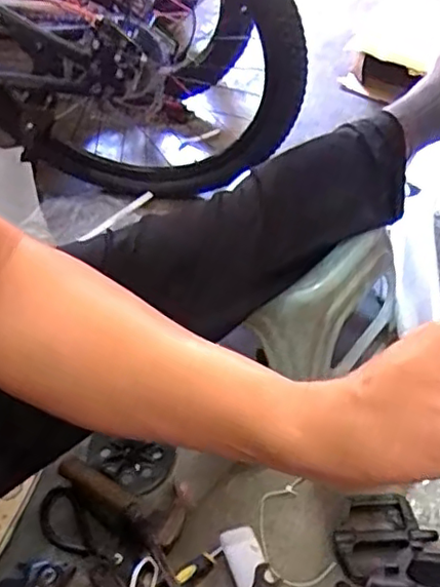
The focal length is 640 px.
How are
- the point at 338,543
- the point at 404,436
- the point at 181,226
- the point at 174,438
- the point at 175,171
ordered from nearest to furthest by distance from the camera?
the point at 404,436 < the point at 174,438 < the point at 181,226 < the point at 338,543 < the point at 175,171

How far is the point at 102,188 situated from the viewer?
1158 mm

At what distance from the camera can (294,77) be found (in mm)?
921

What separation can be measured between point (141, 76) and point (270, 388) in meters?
0.75

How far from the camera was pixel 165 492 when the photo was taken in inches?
32.55

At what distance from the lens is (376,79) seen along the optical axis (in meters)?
1.35

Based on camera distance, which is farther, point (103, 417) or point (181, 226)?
point (181, 226)

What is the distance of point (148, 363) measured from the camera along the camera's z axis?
343mm

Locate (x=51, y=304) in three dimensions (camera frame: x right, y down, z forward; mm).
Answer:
(-95, 6, 359)

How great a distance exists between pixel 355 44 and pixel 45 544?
3.673ft

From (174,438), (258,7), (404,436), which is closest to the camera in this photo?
(404,436)

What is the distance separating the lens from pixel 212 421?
0.33 metres

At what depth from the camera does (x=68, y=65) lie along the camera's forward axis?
0.94m

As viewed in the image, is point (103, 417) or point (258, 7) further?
point (258, 7)

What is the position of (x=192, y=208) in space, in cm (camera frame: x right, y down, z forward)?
(-3.1, -9.3, 71.0)

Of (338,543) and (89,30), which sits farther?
(89,30)

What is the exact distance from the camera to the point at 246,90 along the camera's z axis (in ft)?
4.68

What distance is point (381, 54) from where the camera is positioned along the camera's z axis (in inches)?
50.28

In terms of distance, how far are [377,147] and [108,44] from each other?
1.290 ft

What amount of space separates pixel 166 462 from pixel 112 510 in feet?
0.33

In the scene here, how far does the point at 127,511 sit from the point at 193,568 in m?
0.10

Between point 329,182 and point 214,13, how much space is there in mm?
542

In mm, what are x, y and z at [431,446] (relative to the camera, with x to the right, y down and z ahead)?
(88, 64, 265)
